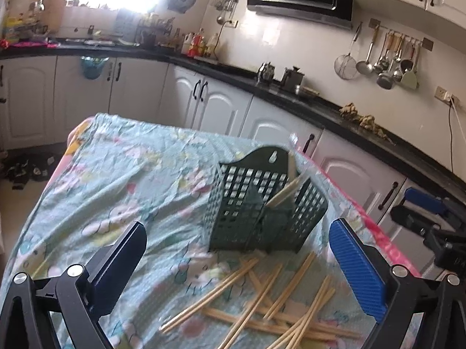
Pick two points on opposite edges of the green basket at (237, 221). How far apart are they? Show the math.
Real size: about 17.4 cm
Edge pixels: (264, 250), (267, 146)
Size in the image = sqrt((267 - 264)^2 + (250 - 146)^2) = 104 px
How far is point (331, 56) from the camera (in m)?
1.27
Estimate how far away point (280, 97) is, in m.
0.95
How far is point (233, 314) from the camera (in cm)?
24.4
